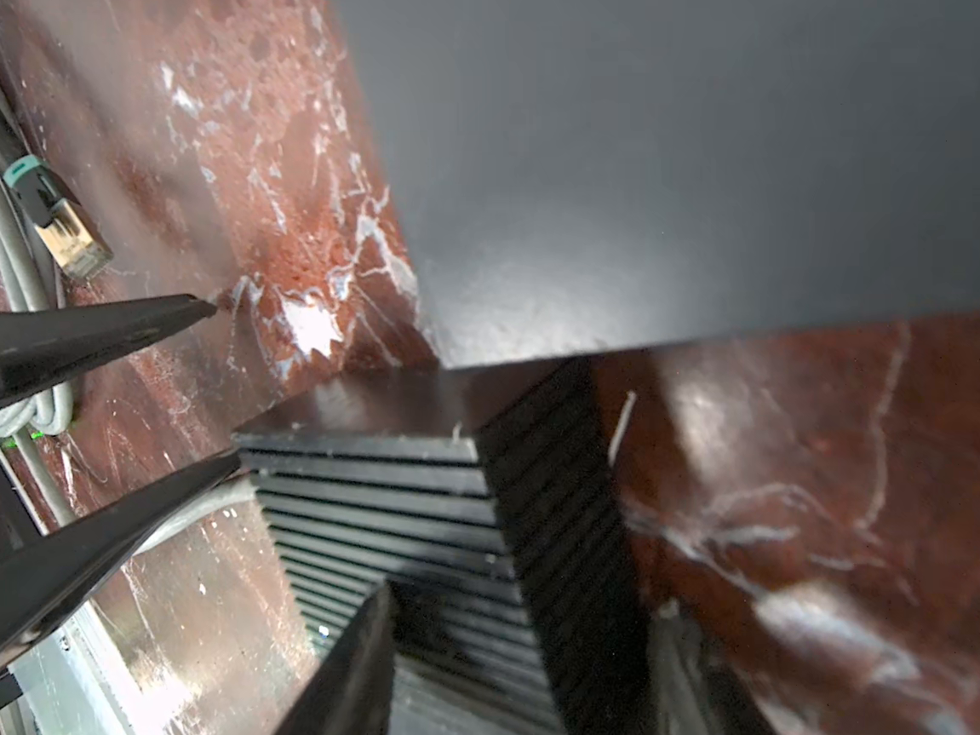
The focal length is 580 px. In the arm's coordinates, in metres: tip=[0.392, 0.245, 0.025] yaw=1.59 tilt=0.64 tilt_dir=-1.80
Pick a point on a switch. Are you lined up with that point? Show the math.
Switch: at (393, 485)
Where the gripper would land if lowered vertically: (510, 620)
Error right in the picture ~ -0.014 m
Error up in the picture ~ 0.025 m
Picture right, in the arm's axes = (cos(yaw), sin(yaw)) = (cos(1.59), sin(1.59)) = (-0.019, 1.000)
Picture up, in the arm's axes = (-sin(yaw), cos(yaw)) = (-1.000, -0.019)
Move = error right * picture right + error up * picture up = -0.014 * (-0.019, 1.000) + 0.025 * (-1.000, -0.019) = (-0.025, -0.014) m
Goal = tip + move = (0.392, 0.245) + (-0.025, -0.014) = (0.367, 0.231) m
Length of the move = sqrt((-0.025)**2 + (-0.014)**2) = 0.029 m
Lined up (within 0.02 m)? 0.029 >= 0.02, so no
